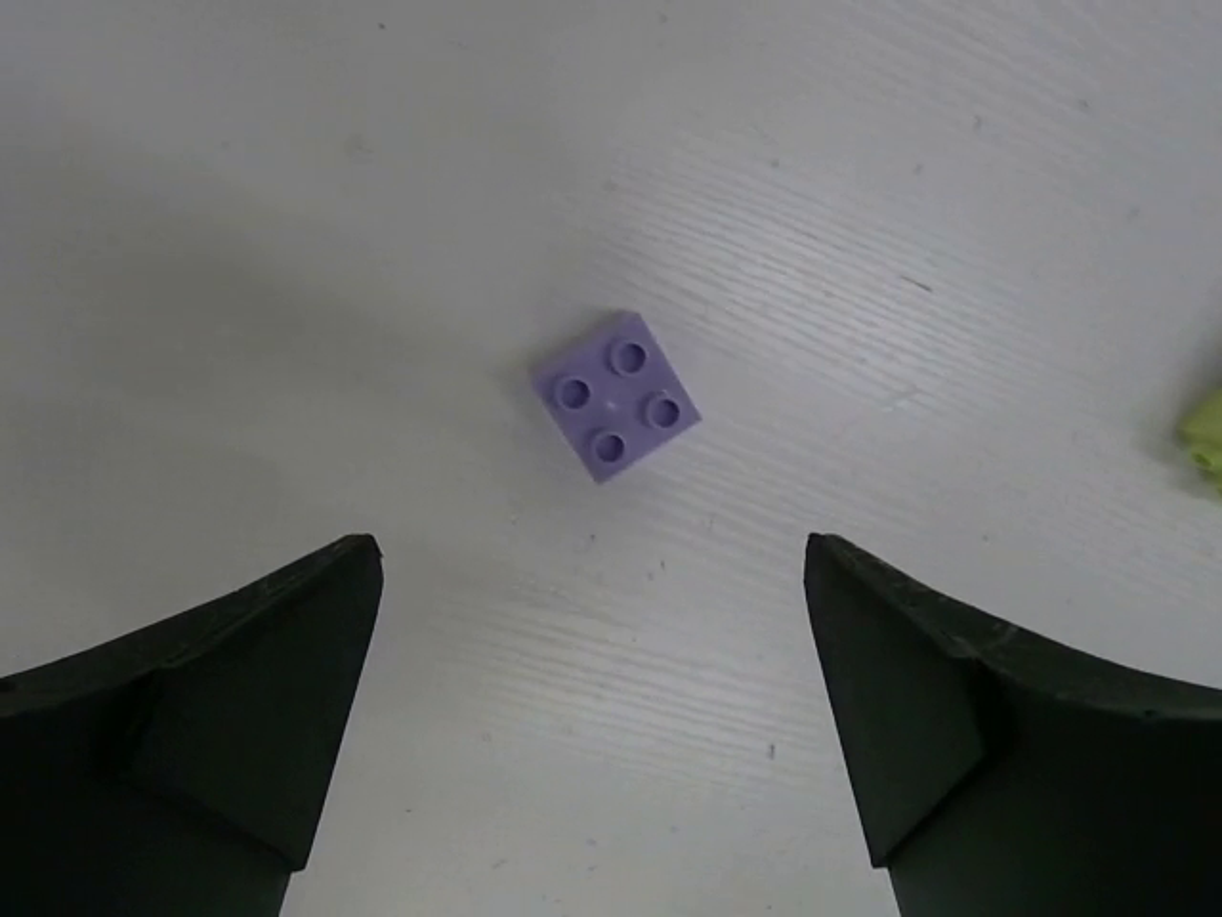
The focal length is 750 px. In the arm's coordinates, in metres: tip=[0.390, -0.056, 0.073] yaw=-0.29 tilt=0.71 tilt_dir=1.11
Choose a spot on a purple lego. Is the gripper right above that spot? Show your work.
Purple lego: at (613, 392)
Where the gripper would land: (564, 488)
Error right in the picture ≈ 0.012 m
Error up in the picture ≈ 0.027 m
Picture right, in the arm's axes = (cos(yaw), sin(yaw)) = (cos(-0.29), sin(-0.29)) = (0.958, -0.286)
Picture up, in the arm's axes = (-sin(yaw), cos(yaw)) = (0.286, 0.958)
Move = error right * picture right + error up * picture up = 0.012 * (0.958, -0.286) + 0.027 * (0.286, 0.958) = (0.019, 0.022) m
Goal = tip + move = (0.390, -0.056) + (0.019, 0.022) = (0.409, -0.034) m
Distance to move = sqrt(0.019^2 + 0.022^2) = 0.029 m
Lined up (within 0.02 m)? 0.029 >= 0.02, so no
